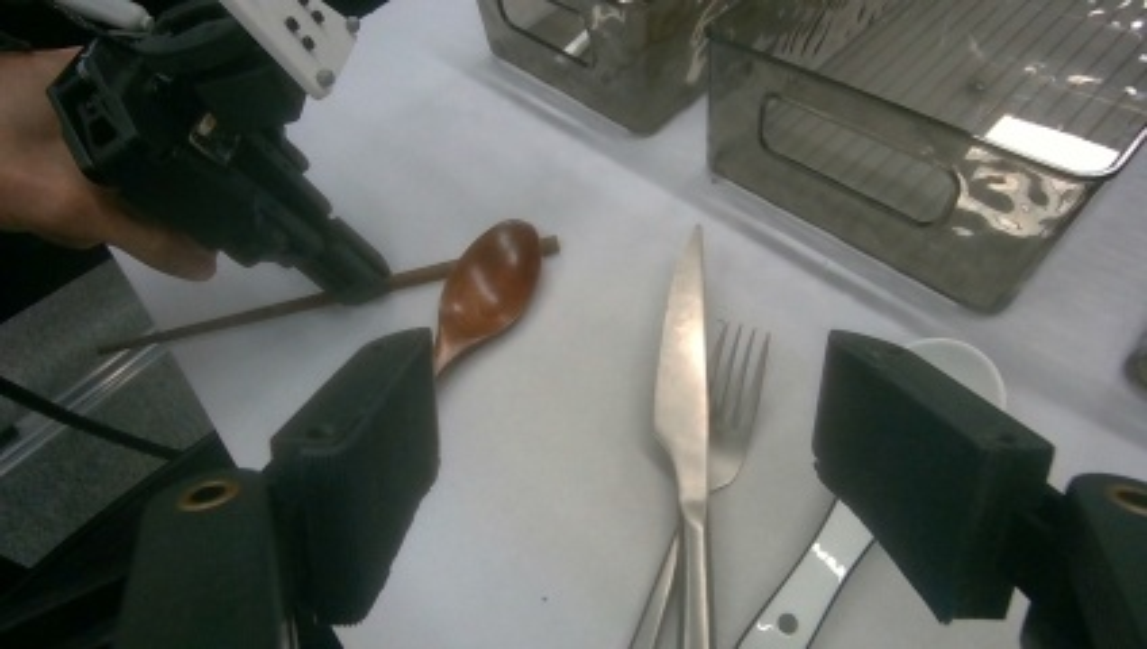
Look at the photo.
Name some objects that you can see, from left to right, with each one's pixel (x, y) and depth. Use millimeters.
- brown wooden spoon: [490, 285], 271 mm
- clear plastic bin: [637, 63], 293 mm
- silver metal knife: [680, 393], 226 mm
- silver metal fork: [737, 371], 244 mm
- white spoon: [793, 615], 191 mm
- clear plastic bin: [953, 147], 195 mm

